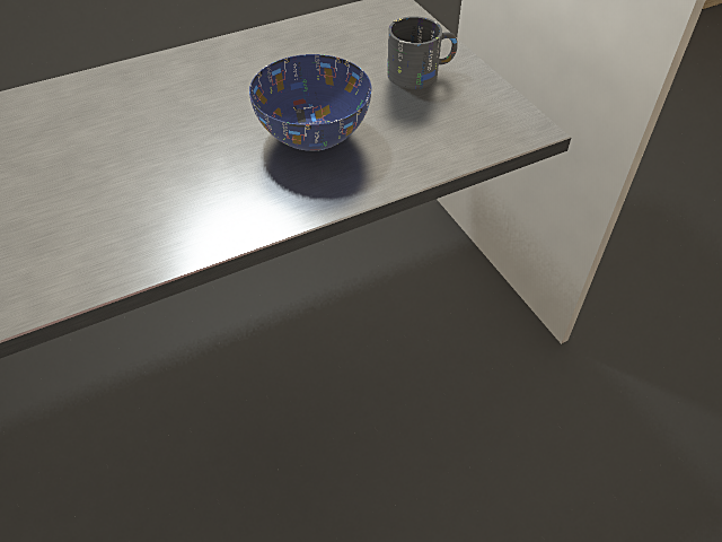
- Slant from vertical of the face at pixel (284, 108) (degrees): 43
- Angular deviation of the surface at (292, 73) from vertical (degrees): 17
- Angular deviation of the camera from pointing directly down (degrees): 41
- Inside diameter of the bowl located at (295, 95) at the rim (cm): 17
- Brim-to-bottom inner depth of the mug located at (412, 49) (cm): 8
